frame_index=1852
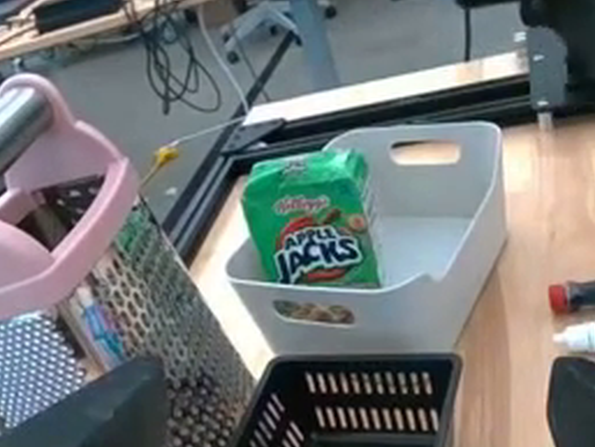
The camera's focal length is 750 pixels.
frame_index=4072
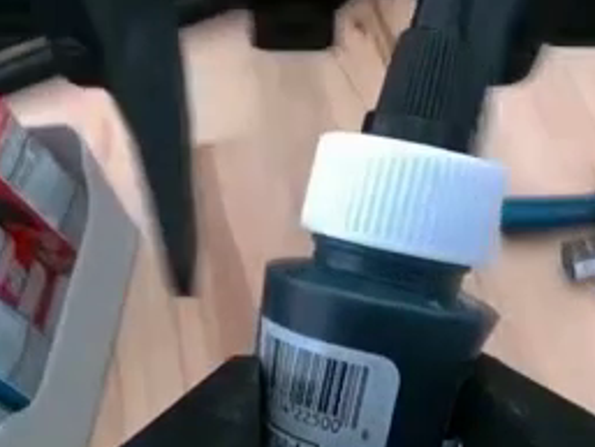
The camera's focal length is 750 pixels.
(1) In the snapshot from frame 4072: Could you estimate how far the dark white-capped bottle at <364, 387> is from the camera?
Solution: 9.0 centimeters
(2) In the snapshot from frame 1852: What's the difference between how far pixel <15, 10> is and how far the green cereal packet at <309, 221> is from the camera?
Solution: 208.9 centimeters
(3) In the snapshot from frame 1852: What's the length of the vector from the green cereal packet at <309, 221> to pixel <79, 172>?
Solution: 14.4 centimeters
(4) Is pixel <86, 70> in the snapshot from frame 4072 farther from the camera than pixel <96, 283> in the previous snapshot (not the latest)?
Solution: no
